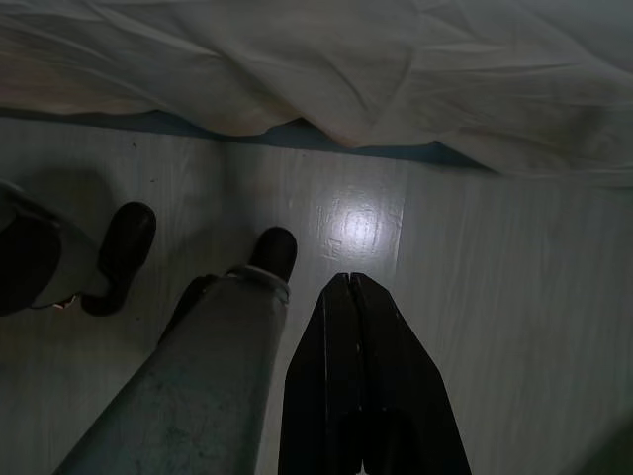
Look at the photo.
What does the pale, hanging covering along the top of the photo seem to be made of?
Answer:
Fabric
Of the spot at pixel (422, 375) and the floor at (515, 298), which sits deeper in the scene? Return JSON.
Answer:
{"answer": "floor at (515, 298)"}
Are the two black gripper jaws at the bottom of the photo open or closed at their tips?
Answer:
Closed
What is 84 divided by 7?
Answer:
12
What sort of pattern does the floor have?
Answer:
Wood-grain planks
